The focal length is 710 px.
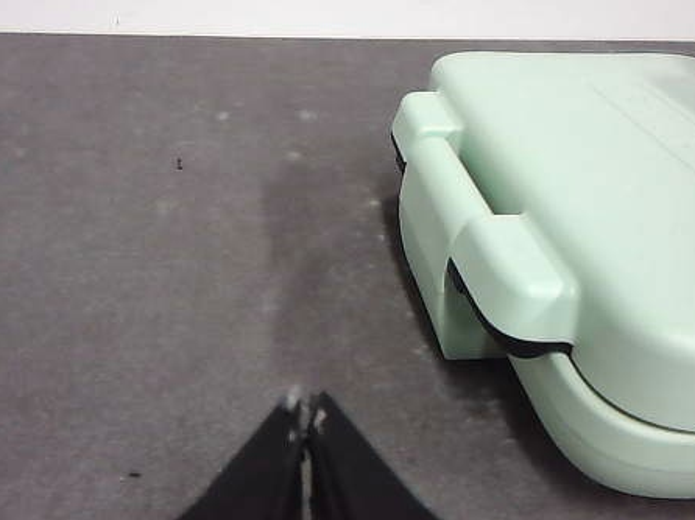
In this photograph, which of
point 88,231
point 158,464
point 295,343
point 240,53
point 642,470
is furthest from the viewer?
point 240,53

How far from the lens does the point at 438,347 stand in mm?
320

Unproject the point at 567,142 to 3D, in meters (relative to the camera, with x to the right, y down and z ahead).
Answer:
(0.092, -0.049, 0.302)

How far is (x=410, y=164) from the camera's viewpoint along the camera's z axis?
33.7 cm

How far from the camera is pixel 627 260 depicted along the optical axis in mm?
232

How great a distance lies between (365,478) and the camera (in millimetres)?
90

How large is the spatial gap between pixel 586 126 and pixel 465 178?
6.0 cm

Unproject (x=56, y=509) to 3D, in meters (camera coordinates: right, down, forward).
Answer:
(-0.098, 0.084, 0.235)

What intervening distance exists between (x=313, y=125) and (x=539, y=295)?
31.8cm

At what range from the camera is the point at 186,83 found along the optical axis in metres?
0.569

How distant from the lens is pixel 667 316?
0.692 ft

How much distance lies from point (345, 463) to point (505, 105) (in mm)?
269

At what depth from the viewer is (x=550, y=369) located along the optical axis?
241 mm

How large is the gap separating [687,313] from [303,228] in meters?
0.224

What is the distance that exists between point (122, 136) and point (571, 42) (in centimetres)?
47.7

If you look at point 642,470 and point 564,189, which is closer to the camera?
point 642,470

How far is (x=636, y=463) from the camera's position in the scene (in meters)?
0.226

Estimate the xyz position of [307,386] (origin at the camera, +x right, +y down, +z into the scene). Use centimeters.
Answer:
(-1.7, 5.3, 29.3)

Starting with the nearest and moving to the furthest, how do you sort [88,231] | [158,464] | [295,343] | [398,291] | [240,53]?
[158,464]
[295,343]
[398,291]
[88,231]
[240,53]

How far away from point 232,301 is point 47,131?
231mm

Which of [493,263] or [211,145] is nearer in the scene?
[493,263]

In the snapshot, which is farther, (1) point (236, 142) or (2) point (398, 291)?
(1) point (236, 142)

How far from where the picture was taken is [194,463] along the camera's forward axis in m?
0.256
